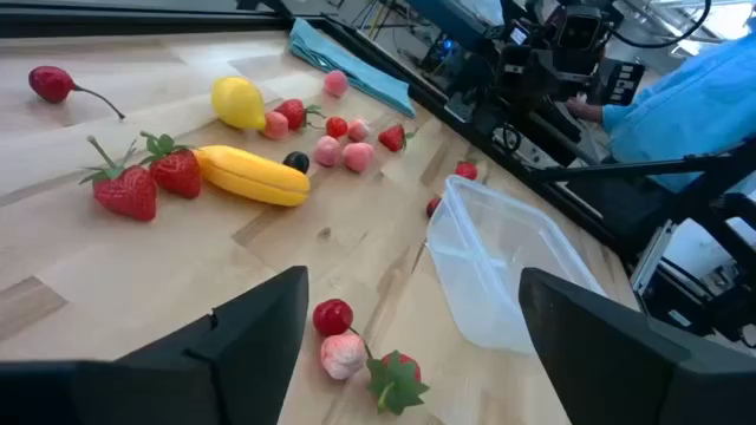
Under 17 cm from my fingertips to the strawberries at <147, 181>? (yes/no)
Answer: no
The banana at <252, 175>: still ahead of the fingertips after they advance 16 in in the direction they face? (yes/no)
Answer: no
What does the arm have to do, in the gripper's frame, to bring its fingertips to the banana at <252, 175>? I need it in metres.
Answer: left by 0.124 m; down by 0.025 m; forward by 0.230 m
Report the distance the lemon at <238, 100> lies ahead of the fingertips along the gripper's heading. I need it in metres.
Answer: 0.325 m
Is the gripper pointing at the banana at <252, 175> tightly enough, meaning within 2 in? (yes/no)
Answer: no
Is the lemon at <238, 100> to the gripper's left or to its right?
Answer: left
